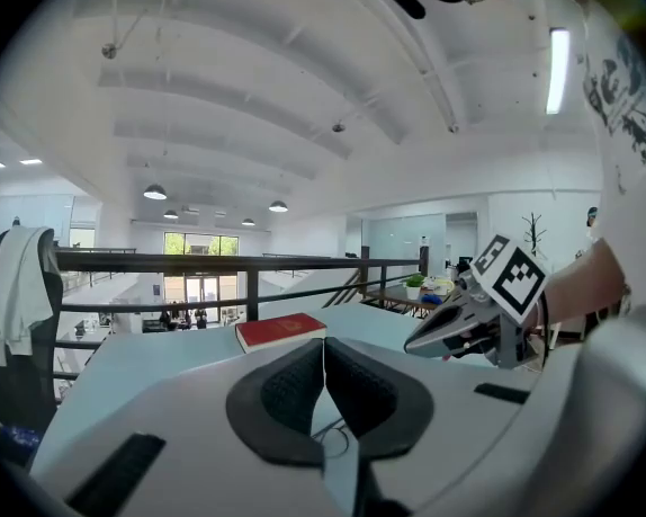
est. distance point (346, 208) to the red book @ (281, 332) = 4.6 metres
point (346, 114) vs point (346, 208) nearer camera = point (346, 114)
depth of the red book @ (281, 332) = 0.5 metres
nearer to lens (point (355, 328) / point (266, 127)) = point (355, 328)
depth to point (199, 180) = 4.6 metres
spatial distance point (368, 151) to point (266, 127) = 2.6 metres
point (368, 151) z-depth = 4.0 metres
